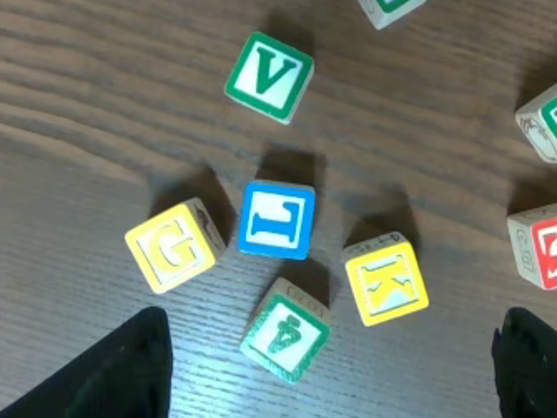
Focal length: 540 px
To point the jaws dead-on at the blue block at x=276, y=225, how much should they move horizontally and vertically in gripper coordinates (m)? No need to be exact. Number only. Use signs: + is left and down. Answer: [0.02, 0.06]
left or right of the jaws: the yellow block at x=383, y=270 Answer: right
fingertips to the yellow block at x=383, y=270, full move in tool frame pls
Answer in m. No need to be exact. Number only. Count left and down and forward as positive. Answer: [-0.02, 0.08, 0.12]
